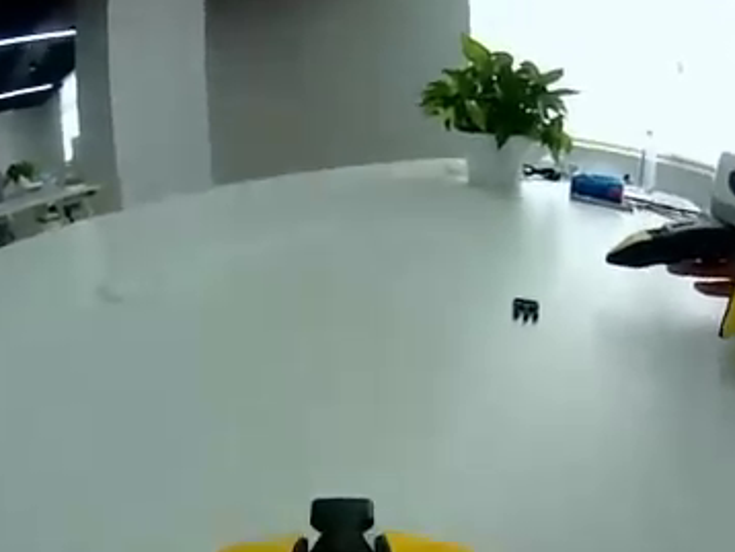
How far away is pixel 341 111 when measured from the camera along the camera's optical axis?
9.237 ft

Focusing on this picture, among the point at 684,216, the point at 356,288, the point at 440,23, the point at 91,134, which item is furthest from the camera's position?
the point at 91,134

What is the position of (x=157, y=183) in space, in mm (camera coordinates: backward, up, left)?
(-2616, 654, 1377)

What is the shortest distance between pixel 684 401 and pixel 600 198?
827 mm

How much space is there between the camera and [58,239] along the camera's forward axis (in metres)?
0.634

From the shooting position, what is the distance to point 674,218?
859 mm

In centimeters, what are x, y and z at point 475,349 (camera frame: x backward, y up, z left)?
(-26.7, -4.5, -6.9)

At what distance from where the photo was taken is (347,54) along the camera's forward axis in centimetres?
264.1

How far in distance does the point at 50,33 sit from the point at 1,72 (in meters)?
1.013

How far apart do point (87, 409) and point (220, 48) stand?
12.506 feet

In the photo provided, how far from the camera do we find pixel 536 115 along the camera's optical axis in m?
0.889

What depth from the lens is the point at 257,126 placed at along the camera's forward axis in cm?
326.4

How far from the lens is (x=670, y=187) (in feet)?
5.975

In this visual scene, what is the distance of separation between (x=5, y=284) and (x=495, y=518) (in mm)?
592

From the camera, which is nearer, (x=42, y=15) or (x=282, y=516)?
(x=282, y=516)

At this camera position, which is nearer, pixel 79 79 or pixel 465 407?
pixel 465 407

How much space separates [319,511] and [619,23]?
2.586 m

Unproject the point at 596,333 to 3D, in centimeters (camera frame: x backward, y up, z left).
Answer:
(-28.9, -3.7, -17.1)

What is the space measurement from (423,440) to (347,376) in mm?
66

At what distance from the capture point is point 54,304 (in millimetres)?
343

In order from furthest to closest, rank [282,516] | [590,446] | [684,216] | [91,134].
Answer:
[91,134]
[684,216]
[590,446]
[282,516]

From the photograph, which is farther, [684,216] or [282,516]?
[684,216]

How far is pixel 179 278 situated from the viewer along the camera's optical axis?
0.400 m
